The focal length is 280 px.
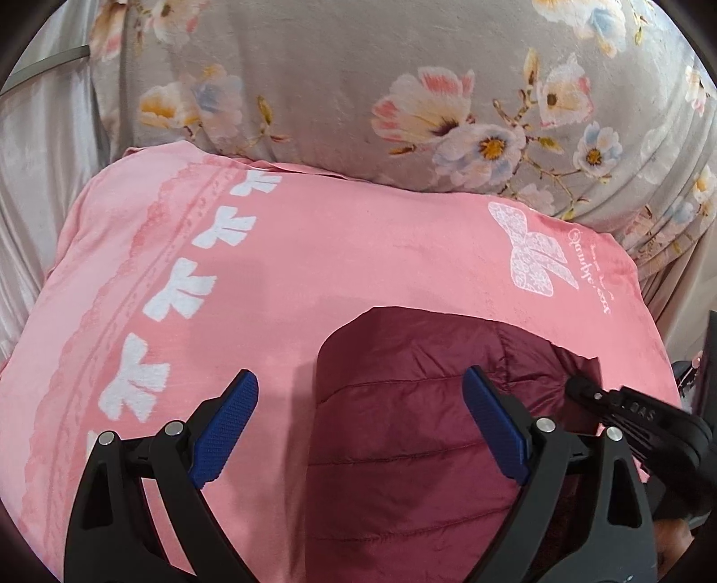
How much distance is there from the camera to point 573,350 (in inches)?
14.25

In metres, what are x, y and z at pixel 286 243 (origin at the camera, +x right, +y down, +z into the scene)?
(-0.119, -0.081, 0.443)

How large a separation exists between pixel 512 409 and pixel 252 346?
0.994 ft

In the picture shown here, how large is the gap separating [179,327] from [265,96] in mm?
452

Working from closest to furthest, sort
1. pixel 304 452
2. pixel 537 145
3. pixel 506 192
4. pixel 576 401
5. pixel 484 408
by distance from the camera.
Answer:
pixel 484 408 < pixel 576 401 < pixel 304 452 < pixel 537 145 < pixel 506 192

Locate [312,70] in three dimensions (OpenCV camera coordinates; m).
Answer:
(-0.083, -0.395, 0.372)

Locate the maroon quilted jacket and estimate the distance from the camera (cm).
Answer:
(403, 403), 17.3 cm

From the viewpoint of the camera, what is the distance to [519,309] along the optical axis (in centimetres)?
40.7

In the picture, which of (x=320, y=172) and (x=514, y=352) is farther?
(x=320, y=172)

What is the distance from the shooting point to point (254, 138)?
52.3 centimetres

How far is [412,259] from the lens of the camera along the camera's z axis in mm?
451

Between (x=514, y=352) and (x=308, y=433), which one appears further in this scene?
(x=308, y=433)

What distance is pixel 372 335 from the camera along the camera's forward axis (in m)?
0.22

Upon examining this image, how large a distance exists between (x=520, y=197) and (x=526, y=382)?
613 millimetres

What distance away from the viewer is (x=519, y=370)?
18.8 cm

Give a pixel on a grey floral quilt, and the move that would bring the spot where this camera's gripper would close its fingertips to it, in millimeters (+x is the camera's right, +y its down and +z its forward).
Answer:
(358,90), offset (1, -394, 268)

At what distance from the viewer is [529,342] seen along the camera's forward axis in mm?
202

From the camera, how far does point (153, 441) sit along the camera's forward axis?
5.5cm

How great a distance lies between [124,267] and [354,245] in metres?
0.42
